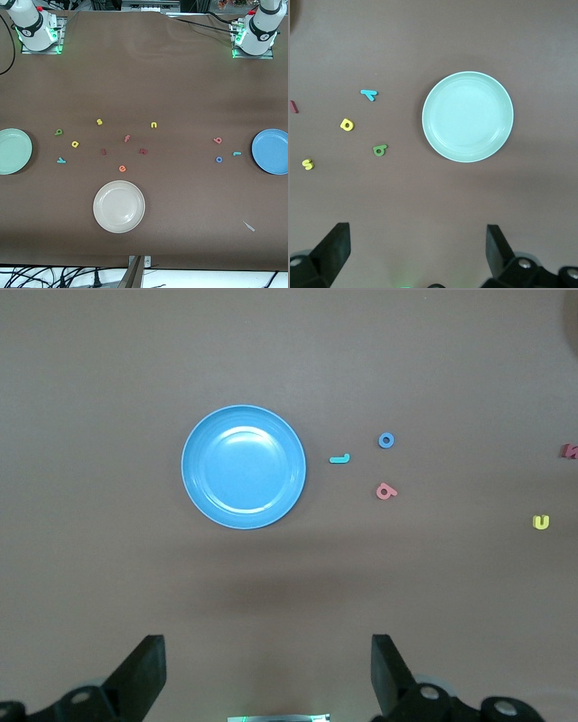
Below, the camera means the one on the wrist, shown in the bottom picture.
The three-part move needed to put the fingertips on the blue plate seen at <245, 467> is 6.7 cm left, 9.7 cm up and 42.0 cm forward.
